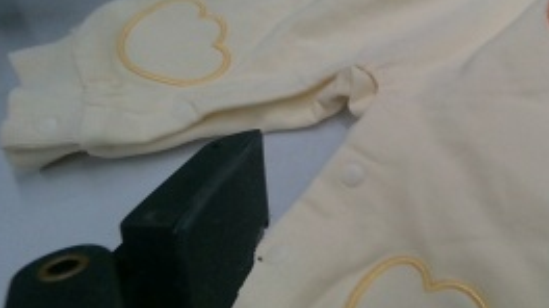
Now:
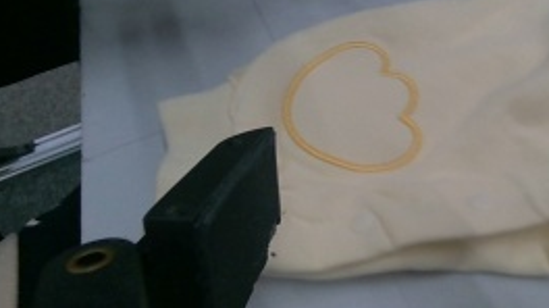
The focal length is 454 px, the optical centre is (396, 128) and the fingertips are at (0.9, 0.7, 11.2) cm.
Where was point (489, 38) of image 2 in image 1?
out of view
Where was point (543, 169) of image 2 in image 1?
[314, 62]
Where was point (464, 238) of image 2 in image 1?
[251, 105]
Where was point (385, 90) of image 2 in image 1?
[202, 28]
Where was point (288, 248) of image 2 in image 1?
[119, 129]
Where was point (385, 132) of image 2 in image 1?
[202, 56]
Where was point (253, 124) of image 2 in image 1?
[94, 61]
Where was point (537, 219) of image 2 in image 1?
[303, 88]
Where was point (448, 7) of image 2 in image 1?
out of view
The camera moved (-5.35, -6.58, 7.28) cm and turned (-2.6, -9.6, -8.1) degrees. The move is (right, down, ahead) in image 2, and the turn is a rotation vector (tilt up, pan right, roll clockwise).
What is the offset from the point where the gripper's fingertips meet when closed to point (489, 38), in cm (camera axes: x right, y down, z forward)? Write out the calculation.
Same point in image 1: out of view, so can't triangulate
Depth by eye ≈ 21.7 cm
Right of the camera = (x - centre x) × depth / focal length = (489 - 396) × 21.7 / 454 = 4.4 cm
Down from the camera = (y - centre y) × depth / focal length = (38 - 128) × 21.7 / 454 = -4.3 cm
Offset = (right, down, depth) - fingertips = (4.4, -4.3, 21.7) - (0.9, 0.7, 11.2) = (3.5, -5.0, 10.5) cm
Between the fingers? no
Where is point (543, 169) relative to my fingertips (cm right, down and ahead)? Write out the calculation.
Same point in image 1: (314, 62)
Lens distortion: small
Without the rotation = (314, 62) rotated by (2.6, 9.6, 8.1) degrees = (402, 36)
Disparity in x = 402 - 543 = -141 px
Pixels from centre = 402 - 396 = 6 px
Depth = (focal length × move right - pixels from centre × move ahead) / disparity = (454 × (-5.35) - 6 × 7.28) / (-141) = (-2428.9 - 43.68) / (-141) = -2472.58 / (-141) = 17.5 cm
Right of the camera = (x - centre x) × depth / focal length = (543 - 396) × 17.5 / 454 = 5.7 cm
Down from the camera = (y - centre y) × depth / focal length = (169 - 128) × 17.5 / 454 = 1.6 cm
Offset = (right, down, depth) - fingertips = (5.7, 1.6, 17.5) - (0.9, 0.7, 11.2) = (4.8, 0.9, 6.3) cm
Between the fingers? no
